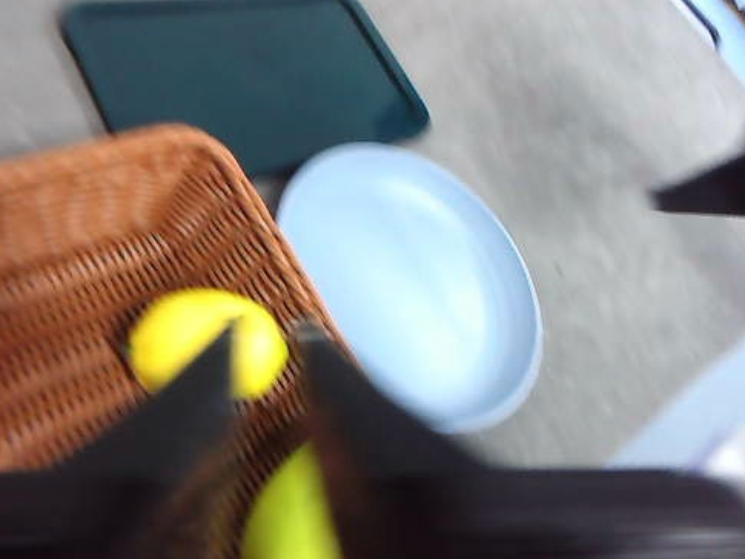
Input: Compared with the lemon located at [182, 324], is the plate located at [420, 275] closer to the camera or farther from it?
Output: farther
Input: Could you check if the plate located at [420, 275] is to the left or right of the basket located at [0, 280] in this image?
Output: right
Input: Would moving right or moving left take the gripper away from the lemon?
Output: right
